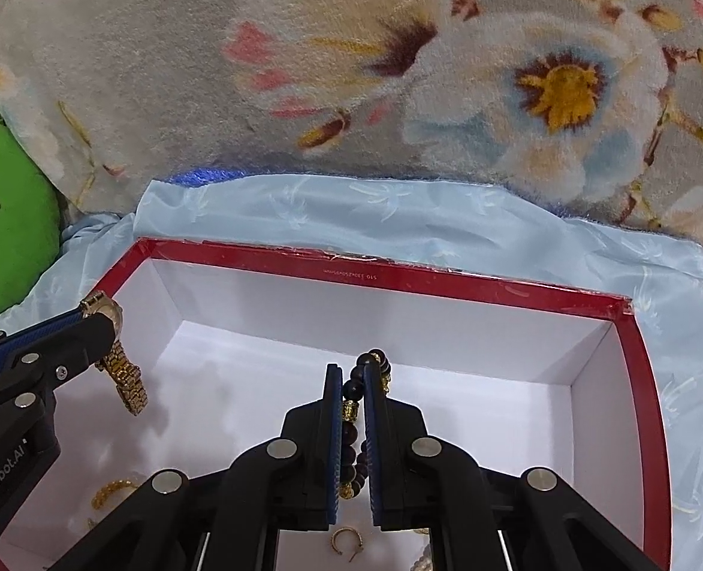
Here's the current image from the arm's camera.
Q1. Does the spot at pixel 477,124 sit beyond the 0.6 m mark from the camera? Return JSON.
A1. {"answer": false}

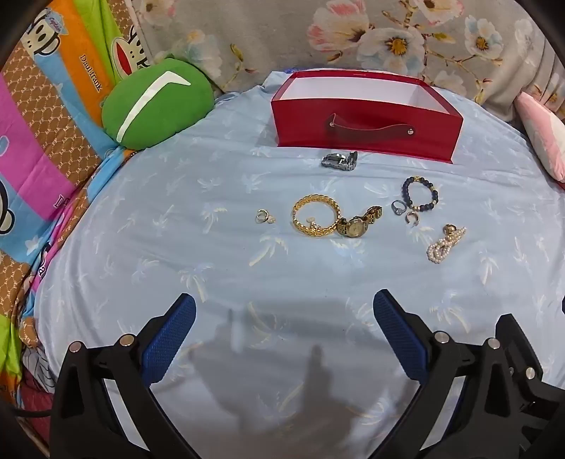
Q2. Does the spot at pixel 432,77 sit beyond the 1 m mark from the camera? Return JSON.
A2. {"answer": false}

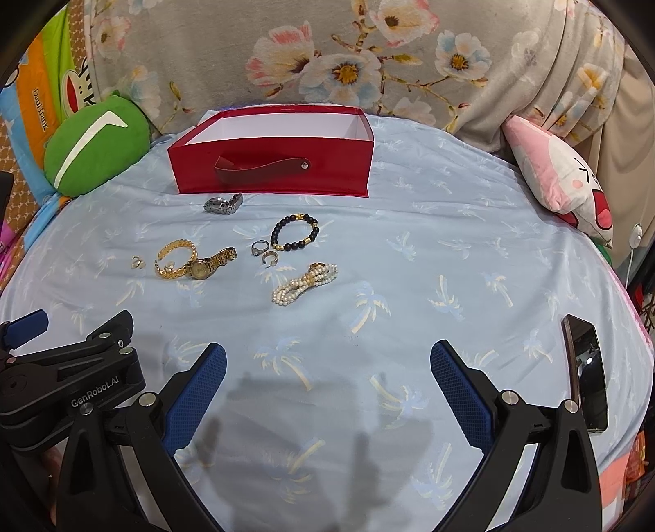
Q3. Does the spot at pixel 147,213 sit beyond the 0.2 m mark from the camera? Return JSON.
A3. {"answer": true}

